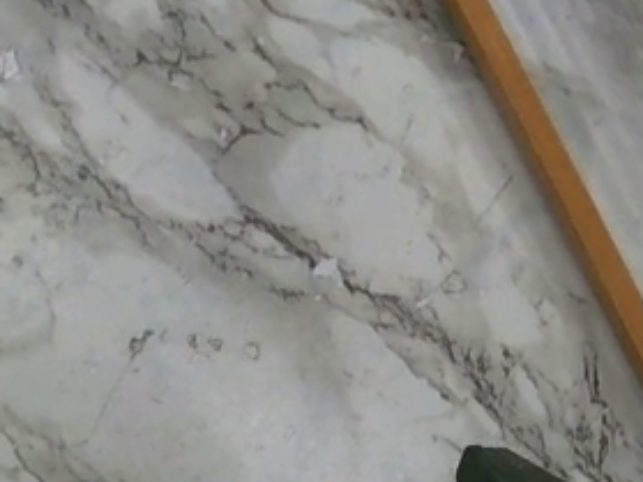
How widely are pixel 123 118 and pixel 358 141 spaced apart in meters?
0.079

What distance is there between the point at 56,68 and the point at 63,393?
0.106 m

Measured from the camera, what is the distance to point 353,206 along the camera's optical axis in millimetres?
310

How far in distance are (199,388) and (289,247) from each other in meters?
0.055

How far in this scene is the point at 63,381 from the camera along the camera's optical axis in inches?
10.83

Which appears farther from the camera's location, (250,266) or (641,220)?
(641,220)

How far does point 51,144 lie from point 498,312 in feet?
0.519

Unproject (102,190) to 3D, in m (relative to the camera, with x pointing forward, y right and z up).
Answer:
(0.292, -0.071, 0.016)

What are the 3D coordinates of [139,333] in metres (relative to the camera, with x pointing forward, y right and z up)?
(0.284, -0.058, -0.029)

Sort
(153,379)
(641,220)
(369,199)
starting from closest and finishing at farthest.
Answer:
(153,379) < (369,199) < (641,220)

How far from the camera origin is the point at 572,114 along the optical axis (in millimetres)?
336

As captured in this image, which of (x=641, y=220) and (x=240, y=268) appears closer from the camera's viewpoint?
(x=240, y=268)

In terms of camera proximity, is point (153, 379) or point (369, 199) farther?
point (369, 199)

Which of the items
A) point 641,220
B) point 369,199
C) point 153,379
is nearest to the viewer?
point 153,379

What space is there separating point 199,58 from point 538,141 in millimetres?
113

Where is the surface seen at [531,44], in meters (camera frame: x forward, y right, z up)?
(0.338, 0.073, 0.068)

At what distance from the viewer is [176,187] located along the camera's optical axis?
29.7 cm

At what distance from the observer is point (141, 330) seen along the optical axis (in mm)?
284

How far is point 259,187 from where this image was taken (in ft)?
0.997

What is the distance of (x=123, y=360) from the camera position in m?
0.281

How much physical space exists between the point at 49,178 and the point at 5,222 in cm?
2.0

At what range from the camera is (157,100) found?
0.303 metres

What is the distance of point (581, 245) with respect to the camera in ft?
0.974
